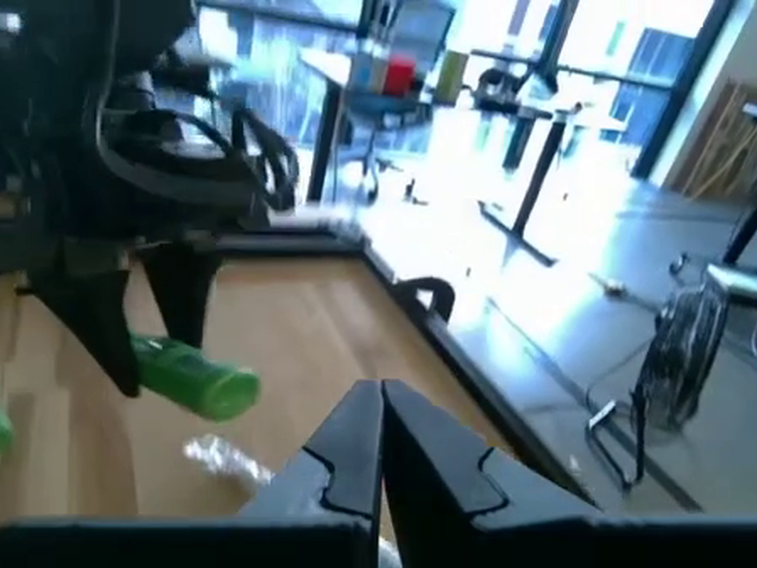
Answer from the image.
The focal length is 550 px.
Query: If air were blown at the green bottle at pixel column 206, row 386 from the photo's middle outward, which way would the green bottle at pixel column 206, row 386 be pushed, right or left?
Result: left
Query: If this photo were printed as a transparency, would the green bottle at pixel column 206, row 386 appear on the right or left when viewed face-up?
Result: left
